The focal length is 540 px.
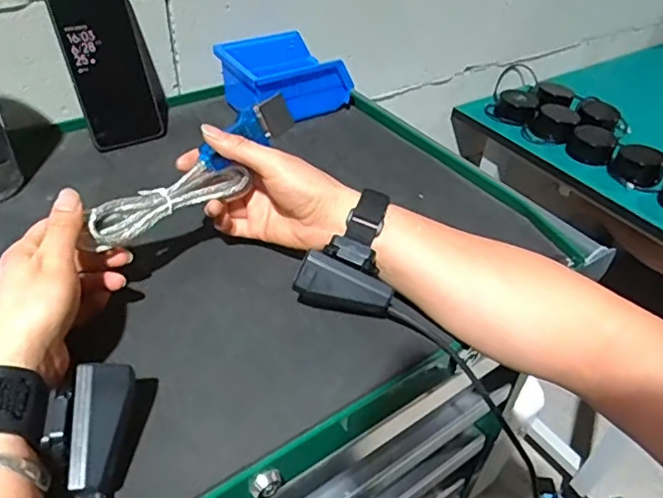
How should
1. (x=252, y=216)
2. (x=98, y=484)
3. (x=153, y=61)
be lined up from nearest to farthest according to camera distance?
(x=98, y=484) < (x=252, y=216) < (x=153, y=61)

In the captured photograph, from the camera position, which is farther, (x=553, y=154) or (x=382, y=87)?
(x=382, y=87)

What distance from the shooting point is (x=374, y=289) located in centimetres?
39.0

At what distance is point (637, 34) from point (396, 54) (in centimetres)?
64.5

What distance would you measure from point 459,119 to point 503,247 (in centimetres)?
66.0

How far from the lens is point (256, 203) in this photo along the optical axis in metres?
0.46

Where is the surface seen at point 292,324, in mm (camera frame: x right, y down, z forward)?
(-30, 58, 416)

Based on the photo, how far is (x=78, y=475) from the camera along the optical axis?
0.929 feet

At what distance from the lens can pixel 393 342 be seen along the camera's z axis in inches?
15.95

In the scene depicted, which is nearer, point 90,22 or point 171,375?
point 171,375

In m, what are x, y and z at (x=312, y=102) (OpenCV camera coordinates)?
(-0.024, -0.183, 0.675)

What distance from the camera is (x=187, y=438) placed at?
1.108 ft

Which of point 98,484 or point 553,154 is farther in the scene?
point 553,154

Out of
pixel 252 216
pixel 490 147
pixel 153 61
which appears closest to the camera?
pixel 252 216

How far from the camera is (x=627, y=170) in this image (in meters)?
0.82

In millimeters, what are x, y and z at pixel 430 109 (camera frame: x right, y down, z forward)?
(186, -264, 1016)

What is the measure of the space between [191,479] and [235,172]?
234 mm

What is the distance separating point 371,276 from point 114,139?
36.4cm

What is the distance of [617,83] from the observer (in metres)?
1.16

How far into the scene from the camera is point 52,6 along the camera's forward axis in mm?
538

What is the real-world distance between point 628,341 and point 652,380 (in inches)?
1.18

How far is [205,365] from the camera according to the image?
37.9 centimetres

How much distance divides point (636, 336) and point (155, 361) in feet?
1.07
